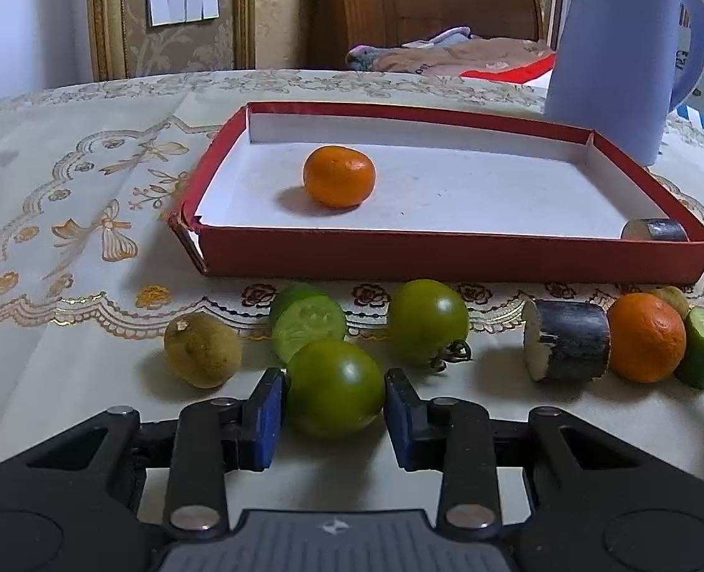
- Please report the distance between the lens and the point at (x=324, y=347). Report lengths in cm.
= 14.2
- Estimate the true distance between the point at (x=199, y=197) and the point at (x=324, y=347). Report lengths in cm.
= 14.2
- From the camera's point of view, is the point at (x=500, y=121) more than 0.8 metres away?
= no
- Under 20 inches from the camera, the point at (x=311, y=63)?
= no
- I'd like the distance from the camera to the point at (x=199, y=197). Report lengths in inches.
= 9.6
